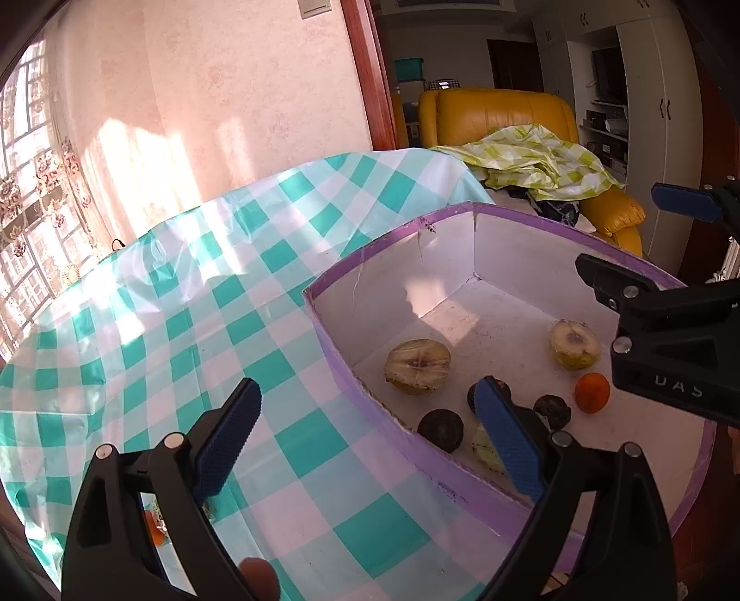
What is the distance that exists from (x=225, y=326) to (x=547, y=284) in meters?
0.462

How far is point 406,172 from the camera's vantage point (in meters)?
0.399

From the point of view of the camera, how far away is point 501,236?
0.317 meters

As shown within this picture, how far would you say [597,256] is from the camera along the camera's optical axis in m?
0.223

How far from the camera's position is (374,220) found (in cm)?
43.5

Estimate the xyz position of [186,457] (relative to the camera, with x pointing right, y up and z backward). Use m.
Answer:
(-0.052, -0.044, -0.060)

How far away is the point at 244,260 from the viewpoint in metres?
0.504

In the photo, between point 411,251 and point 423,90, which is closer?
point 411,251

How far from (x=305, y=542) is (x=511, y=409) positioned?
0.206m

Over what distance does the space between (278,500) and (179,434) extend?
0.631 feet

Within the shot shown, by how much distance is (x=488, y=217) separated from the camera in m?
0.316

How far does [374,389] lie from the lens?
11.07 inches

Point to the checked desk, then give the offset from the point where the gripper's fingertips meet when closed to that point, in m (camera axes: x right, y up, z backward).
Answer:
(185, 324), offset (-0.327, -0.002, -0.304)

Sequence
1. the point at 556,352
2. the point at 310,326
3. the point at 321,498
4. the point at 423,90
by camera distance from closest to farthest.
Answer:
1. the point at 321,498
2. the point at 556,352
3. the point at 310,326
4. the point at 423,90

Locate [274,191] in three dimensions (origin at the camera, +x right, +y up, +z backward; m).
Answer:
(-0.194, 0.232, -0.530)

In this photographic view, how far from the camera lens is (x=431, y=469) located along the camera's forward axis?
0.466 feet

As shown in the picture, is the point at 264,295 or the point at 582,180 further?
the point at 582,180

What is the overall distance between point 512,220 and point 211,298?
0.499 metres
